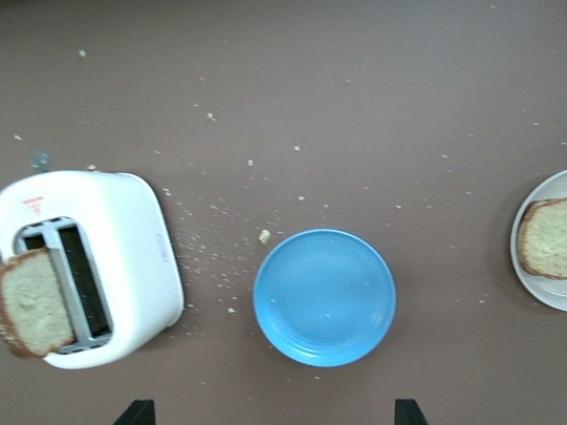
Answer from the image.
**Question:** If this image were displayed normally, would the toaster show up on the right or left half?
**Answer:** left

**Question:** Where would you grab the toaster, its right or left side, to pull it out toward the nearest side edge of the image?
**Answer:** left

